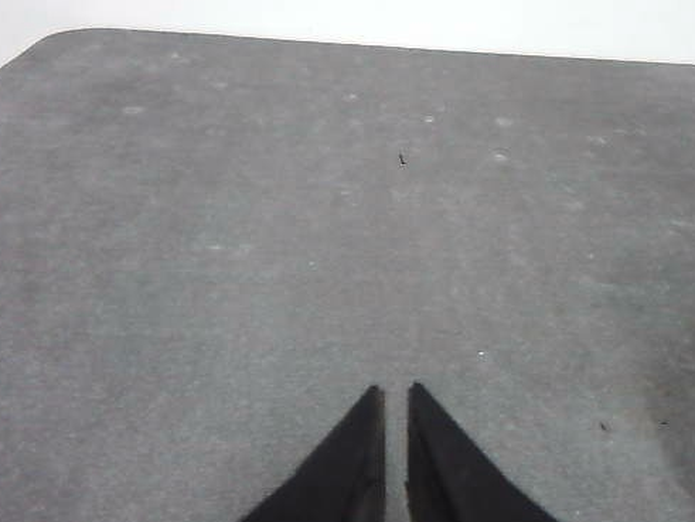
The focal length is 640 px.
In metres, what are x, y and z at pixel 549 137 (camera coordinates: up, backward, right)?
(0.102, -0.517, 0.166)

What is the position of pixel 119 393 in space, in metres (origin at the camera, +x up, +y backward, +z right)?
(-0.055, -0.277, -0.094)

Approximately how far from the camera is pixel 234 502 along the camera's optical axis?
0.774 feet

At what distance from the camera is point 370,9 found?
0.677 metres

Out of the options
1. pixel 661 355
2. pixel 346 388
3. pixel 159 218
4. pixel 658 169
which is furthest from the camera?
pixel 658 169

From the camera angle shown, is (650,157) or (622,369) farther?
(650,157)

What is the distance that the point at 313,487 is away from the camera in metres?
0.086

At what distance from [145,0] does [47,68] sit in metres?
0.143

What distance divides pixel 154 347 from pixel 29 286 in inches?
3.25

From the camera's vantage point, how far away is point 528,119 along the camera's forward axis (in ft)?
1.804

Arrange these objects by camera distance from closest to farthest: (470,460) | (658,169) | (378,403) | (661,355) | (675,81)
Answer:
(470,460), (378,403), (661,355), (658,169), (675,81)

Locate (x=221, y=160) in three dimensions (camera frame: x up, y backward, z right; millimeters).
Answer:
(71, -458, -88)

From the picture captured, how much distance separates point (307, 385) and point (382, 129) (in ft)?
0.943

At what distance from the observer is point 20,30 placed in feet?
2.275

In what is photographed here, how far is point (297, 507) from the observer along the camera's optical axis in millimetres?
82

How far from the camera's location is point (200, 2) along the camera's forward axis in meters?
0.676

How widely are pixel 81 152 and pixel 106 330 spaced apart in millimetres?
197

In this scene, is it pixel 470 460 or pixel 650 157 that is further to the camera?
pixel 650 157

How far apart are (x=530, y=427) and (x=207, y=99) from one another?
1.306 feet

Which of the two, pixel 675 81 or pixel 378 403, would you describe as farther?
pixel 675 81

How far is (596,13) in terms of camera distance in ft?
2.218

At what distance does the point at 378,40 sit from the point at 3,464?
0.570m

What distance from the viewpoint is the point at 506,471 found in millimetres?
249
